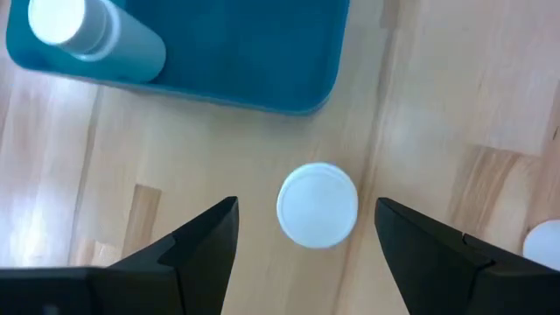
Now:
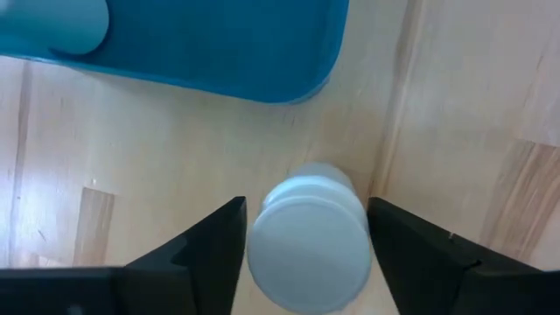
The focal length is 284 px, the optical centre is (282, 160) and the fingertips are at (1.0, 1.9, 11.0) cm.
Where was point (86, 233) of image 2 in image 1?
[135, 220]
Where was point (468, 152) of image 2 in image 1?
[433, 154]
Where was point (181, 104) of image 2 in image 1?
[217, 119]
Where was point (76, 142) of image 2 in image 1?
[133, 148]
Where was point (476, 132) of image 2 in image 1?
[439, 139]
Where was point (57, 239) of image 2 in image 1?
[111, 225]
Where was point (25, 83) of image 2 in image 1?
[96, 104]
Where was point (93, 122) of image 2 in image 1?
[147, 134]
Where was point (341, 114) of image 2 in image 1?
[337, 127]
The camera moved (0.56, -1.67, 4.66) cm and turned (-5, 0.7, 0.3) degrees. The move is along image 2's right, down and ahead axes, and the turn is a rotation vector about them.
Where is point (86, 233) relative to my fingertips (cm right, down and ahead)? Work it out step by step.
In image 1: (135, 220)
Lens distortion: small
With the camera's turn undone = (135, 220) rotated by (5, -0.7, -0.3) degrees = (133, 196)
Parallax in x = 133 - 86 = 47 px
Pixels from centre = 133 - 282 = -149 px
Depth = (focal length * move right - pixels from centre * move ahead) / parallax = (284 * 0.56 - (-149) * 4.66) / 47 = (159.04 - (-694.34)) / 47 = 853.38 / 47 = 18.2 cm
Right of the camera ≈ -12.8 cm
Down from the camera ≈ 4.7 cm
From the fingertips = (right, down, depth) - fingertips = (-12.8, 4.7, 18.2) - (1.0, 1.9, 11.0) = (-13.8, 2.8, 7.2) cm
Between the fingers? no
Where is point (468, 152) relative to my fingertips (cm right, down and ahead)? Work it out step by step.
In image 1: (433, 154)
Lens distortion: small
With the camera's turn undone = (433, 154) rotated by (5, -0.7, -0.3) degrees = (429, 128)
Parallax in x = 429 - 468 = -39 px
Pixels from centre = 429 - 282 = 147 px
Depth = (focal length * move right - pixels from centre * move ahead) / parallax = (284 * 0.56 - 147 * 4.66) / (-39) = (159.04 - 685.02) / (-39) = -525.98 / (-39) = 13.5 cm
Right of the camera = (x - centre x) * depth / focal length = (468 - 282) * 13.5 / 284 = 8.8 cm
Down from the camera = (y - centre y) * depth / focal length = (152 - 160) * 13.5 / 284 = -0.4 cm
From the fingertips = (right, down, depth) - fingertips = (8.8, -0.4, 13.5) - (1.0, 1.9, 11.0) = (7.8, -2.3, 2.5) cm
Between the fingers? no
